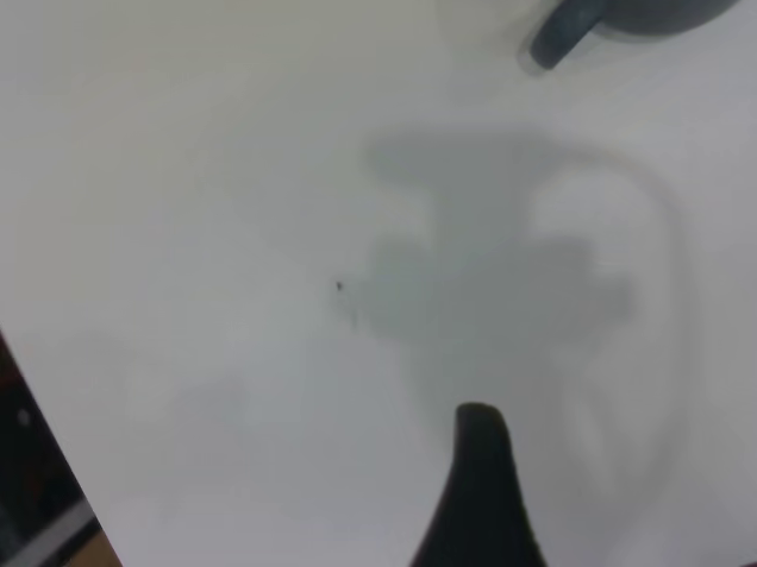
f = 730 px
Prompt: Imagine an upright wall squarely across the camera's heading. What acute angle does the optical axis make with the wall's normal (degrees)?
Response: 76

